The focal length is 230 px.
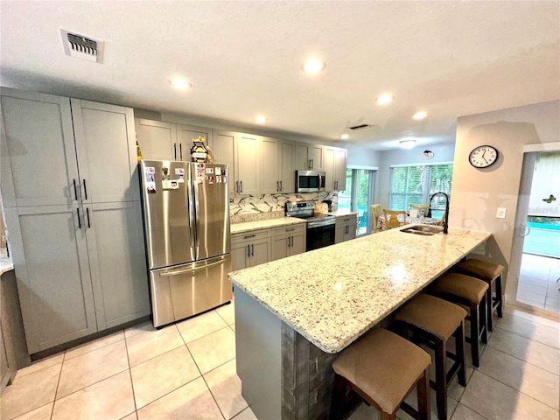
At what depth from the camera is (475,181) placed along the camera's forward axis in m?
2.77

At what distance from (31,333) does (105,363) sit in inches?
25.5

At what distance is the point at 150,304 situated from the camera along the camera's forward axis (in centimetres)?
246

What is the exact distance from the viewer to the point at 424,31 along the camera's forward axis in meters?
1.24

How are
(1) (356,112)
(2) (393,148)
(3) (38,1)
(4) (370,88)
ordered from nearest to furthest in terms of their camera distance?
(3) (38,1), (4) (370,88), (1) (356,112), (2) (393,148)

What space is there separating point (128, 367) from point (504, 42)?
3506 mm

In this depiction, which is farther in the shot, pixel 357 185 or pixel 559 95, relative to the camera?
pixel 357 185

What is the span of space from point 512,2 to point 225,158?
2.77 meters

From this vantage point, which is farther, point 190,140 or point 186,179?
point 190,140

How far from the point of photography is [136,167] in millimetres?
2264

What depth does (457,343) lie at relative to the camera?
163 centimetres

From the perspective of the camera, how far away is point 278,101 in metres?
2.33

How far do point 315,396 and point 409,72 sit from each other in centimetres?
229

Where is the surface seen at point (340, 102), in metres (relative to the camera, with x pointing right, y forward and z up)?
(0.64, 2.38, 1.13)

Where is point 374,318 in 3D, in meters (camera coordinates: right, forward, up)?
(0.43, 1.03, -0.50)

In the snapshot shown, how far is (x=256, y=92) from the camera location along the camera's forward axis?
2.10 meters

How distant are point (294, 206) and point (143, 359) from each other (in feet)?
10.1

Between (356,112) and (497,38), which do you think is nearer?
(497,38)

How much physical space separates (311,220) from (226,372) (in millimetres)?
2533

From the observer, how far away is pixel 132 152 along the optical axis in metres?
2.23

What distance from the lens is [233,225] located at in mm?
3412

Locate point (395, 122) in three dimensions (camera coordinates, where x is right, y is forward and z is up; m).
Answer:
(1.60, 3.13, 1.22)

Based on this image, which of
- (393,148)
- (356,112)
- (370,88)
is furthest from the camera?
(393,148)
